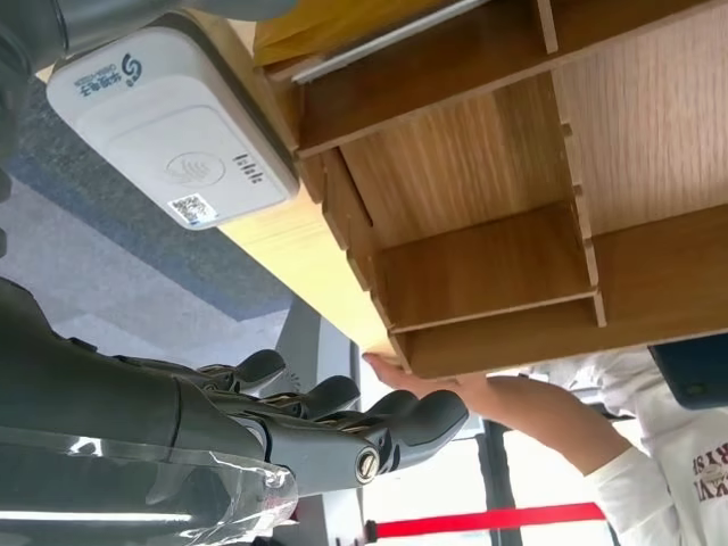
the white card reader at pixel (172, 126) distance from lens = 24 centimetres
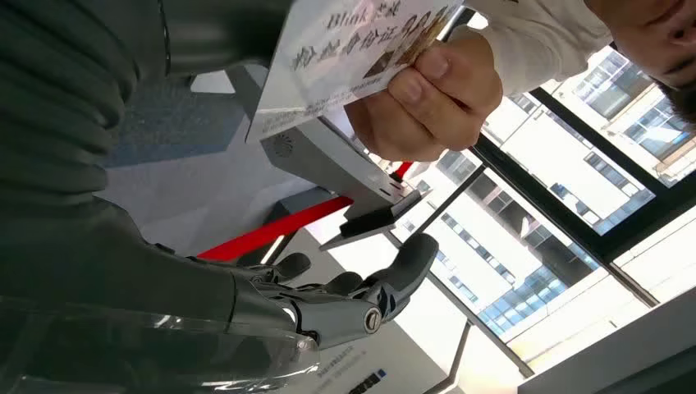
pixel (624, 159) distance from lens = 248 centimetres
